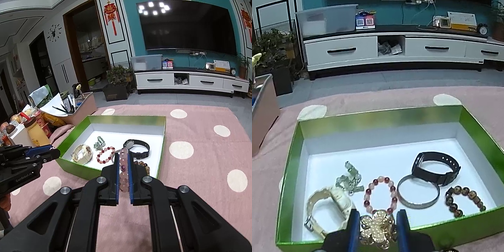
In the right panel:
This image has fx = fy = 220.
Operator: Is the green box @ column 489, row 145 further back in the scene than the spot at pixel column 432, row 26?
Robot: No
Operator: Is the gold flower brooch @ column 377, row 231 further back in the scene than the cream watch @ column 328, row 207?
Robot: No
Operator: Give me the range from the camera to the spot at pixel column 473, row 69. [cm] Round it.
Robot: Around 205 cm
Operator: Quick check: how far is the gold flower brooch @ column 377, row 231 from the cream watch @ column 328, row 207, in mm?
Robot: Around 180 mm
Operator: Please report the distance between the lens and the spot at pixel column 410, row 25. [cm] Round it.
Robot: Around 193 cm
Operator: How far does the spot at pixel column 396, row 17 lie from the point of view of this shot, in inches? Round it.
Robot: Around 76 in
